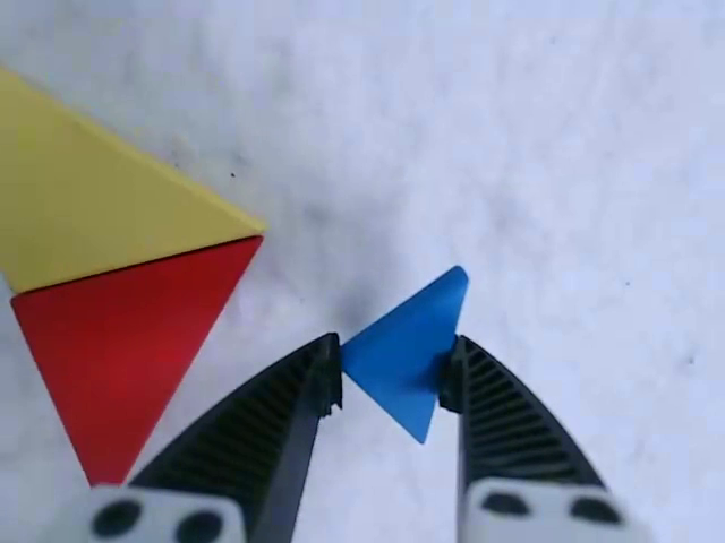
Work out how far pixel [545, 425] is from pixel [630, 171].
A. 78 mm B. 37 mm
A

Distance of pixel [449, 311] from the lens?
A. 120 mm B. 252 mm
A

I'd like the distance from the camera to pixel [545, 425].
A. 37 mm B. 23 mm C. 96 mm D. 59 mm
C

I'd like to know which is nearer the camera: pixel [530, 123] or pixel [168, 514].
A. pixel [530, 123] B. pixel [168, 514]
B

Give me the range from the camera to pixel [630, 171].
A. 137 mm B. 295 mm
A

the depth at pixel [534, 57]?
A. 69 mm B. 129 mm C. 244 mm
B

